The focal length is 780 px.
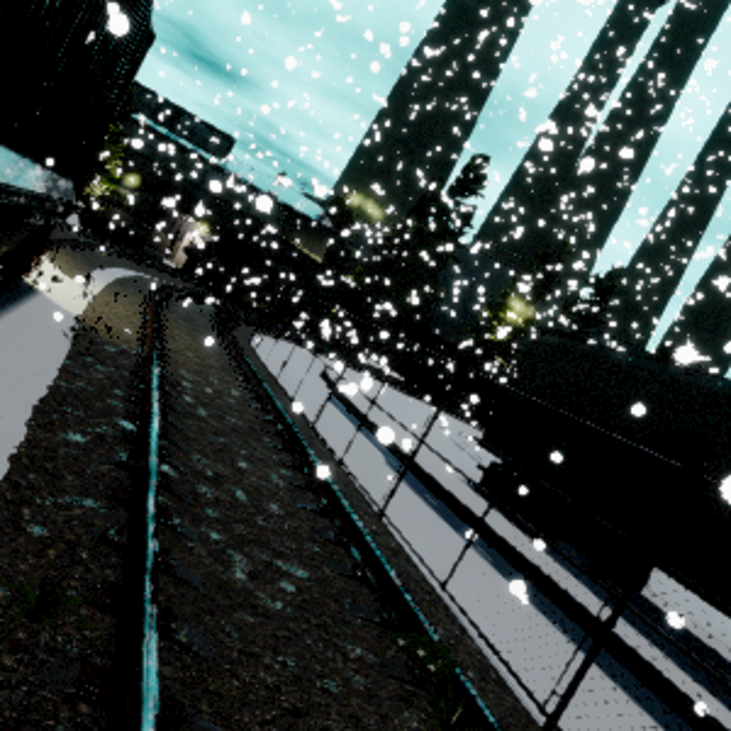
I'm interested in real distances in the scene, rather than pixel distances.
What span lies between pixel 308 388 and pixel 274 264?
22536 millimetres

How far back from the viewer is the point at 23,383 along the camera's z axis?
6.51 m

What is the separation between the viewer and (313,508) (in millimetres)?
7641

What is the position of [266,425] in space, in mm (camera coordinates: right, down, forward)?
(-1419, 836, 10822)

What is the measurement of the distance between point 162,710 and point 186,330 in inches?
566

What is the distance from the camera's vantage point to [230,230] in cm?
3925

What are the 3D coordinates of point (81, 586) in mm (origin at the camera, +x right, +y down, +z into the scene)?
(-1385, 1072, 3660)

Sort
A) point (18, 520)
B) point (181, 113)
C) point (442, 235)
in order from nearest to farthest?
point (18, 520), point (181, 113), point (442, 235)

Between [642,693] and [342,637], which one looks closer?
[342,637]

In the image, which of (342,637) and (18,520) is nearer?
(18,520)

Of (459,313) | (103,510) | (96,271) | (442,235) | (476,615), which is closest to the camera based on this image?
(103,510)

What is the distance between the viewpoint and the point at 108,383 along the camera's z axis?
8035mm

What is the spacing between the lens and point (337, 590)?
5.80 metres

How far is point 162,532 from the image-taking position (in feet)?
16.2

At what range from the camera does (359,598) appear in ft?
19.4

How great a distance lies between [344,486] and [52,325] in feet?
14.1

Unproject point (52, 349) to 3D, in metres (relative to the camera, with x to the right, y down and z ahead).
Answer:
(-3.53, -0.17, 8.38)

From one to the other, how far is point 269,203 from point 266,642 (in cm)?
420

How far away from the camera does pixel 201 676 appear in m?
3.56

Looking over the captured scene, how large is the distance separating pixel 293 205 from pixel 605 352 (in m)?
45.2

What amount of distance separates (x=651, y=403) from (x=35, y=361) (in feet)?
32.3

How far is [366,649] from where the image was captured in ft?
16.5
